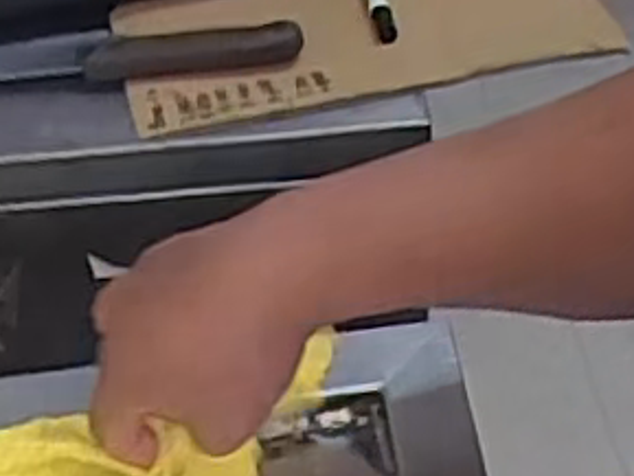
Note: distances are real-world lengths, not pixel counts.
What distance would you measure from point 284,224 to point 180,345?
6.9 centimetres

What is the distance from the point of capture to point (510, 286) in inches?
20.22

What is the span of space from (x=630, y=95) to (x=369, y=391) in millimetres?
216

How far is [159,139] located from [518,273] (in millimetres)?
313

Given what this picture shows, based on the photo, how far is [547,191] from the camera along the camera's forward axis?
1.601 ft

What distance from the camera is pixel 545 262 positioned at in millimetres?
506

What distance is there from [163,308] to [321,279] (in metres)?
0.069

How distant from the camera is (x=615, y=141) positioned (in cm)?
47.7

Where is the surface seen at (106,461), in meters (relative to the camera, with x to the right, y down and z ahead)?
(-0.100, 0.106, 0.588)

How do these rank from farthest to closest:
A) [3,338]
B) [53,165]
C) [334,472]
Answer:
[3,338] → [53,165] → [334,472]

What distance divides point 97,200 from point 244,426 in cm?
29.4

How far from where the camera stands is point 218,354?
512 mm

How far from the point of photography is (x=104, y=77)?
0.796 m

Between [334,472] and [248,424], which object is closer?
[248,424]

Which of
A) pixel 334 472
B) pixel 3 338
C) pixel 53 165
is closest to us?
pixel 334 472

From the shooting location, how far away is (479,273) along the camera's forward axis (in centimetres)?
50.6

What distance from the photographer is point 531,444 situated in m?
1.591

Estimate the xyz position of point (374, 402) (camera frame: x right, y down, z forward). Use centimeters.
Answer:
(2.9, 8.3, 62.5)

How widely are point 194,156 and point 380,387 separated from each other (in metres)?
0.214

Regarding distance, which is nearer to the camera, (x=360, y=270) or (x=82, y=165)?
(x=360, y=270)

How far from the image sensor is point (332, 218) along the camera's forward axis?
1.619 feet

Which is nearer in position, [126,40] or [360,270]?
[360,270]

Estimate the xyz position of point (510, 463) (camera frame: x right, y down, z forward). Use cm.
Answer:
(24.7, 28.9, 159.6)
